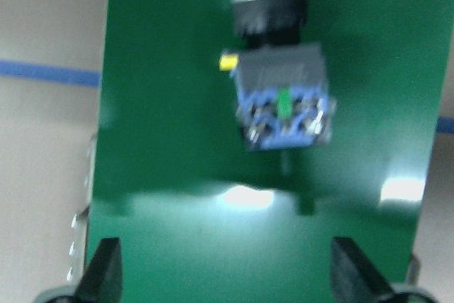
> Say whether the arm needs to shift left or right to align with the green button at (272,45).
right
